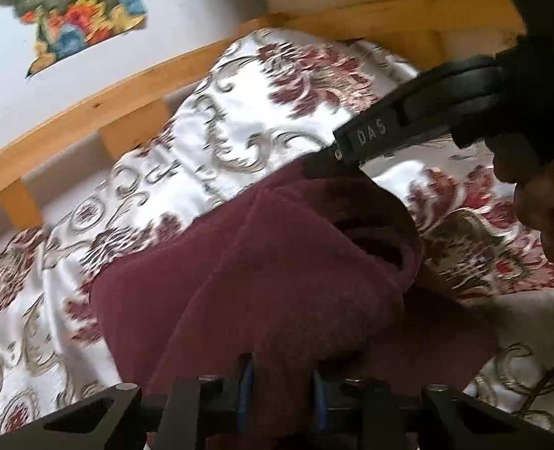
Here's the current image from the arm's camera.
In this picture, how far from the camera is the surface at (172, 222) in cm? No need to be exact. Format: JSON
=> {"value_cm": 39}
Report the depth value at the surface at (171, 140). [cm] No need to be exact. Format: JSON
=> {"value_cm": 51}
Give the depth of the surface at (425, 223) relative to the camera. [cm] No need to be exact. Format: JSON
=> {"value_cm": 29}
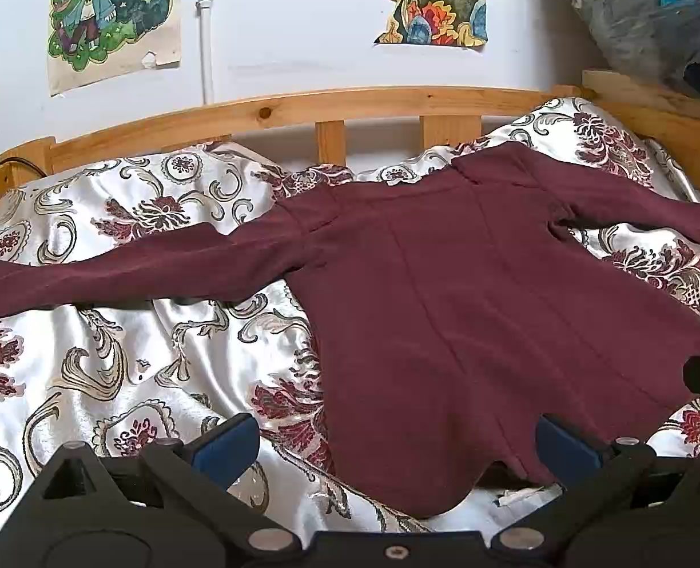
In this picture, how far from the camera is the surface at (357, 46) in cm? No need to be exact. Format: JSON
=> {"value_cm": 70}
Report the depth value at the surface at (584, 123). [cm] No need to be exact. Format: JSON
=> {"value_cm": 61}
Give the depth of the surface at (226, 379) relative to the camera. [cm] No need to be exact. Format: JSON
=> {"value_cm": 31}
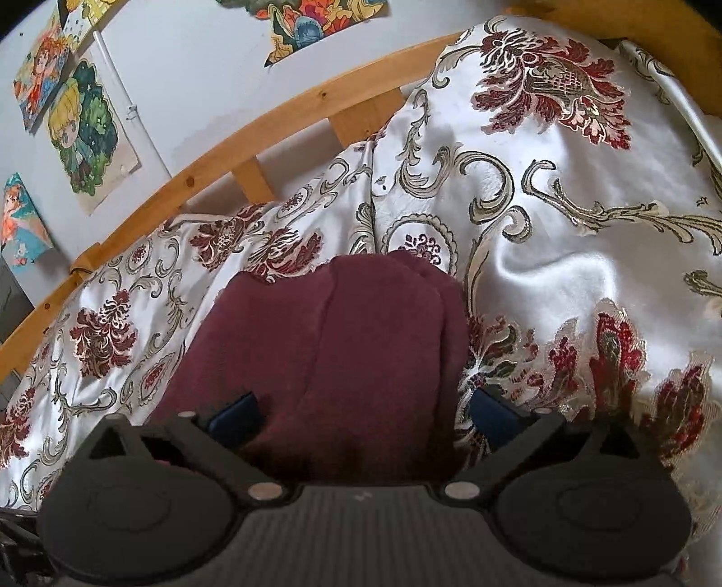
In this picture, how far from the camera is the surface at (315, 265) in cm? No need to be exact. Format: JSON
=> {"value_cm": 29}
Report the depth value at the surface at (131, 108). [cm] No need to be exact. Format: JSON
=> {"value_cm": 48}
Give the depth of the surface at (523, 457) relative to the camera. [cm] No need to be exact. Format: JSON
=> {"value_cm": 6}
